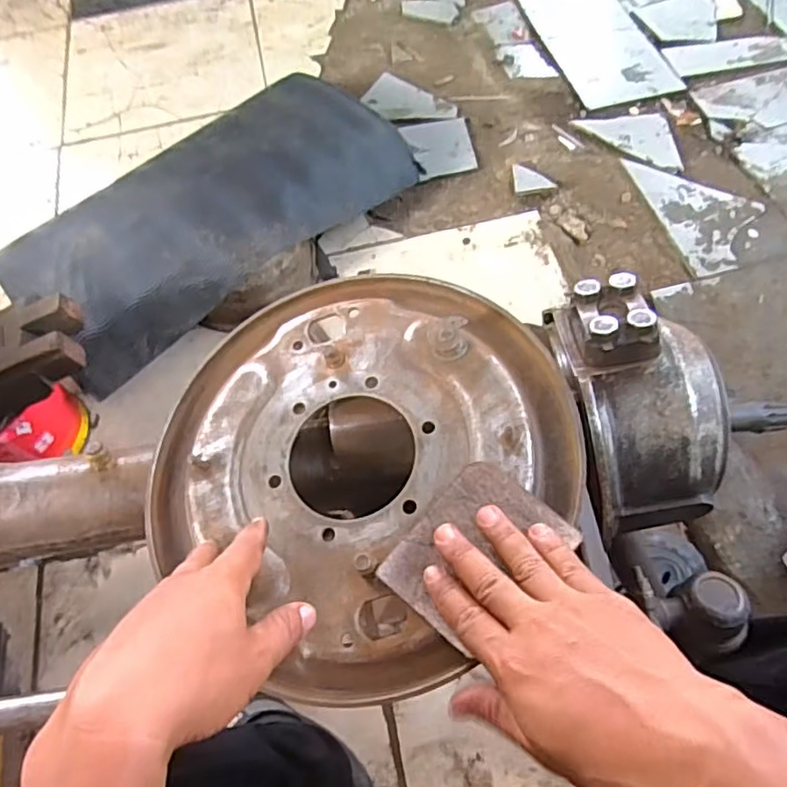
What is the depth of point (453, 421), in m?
0.40
